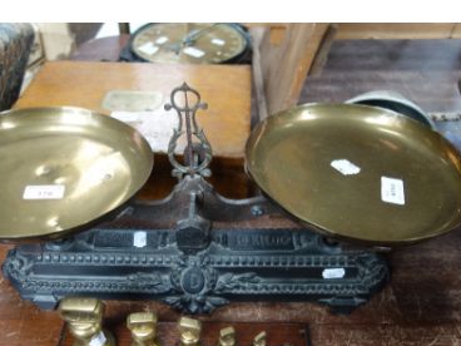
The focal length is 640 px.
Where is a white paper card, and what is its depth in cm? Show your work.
Pixel: (44, 192)
Opposite edges: (24, 192), (64, 191)
Span in pixels = √((64 - 24)² + (192 - 191)²) = 40 px
Real span ≈ 4.5 cm
Depth = focal length · real span / span in pixels = 640 · 4.5 / 40 = 72.0 cm
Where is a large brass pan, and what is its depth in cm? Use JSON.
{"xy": [361, 172], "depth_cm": 73.3}
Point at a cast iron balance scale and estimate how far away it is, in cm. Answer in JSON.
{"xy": [197, 227], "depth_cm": 68.8}
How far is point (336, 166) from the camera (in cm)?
73.8
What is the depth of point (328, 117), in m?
0.788
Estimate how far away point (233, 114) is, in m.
0.979
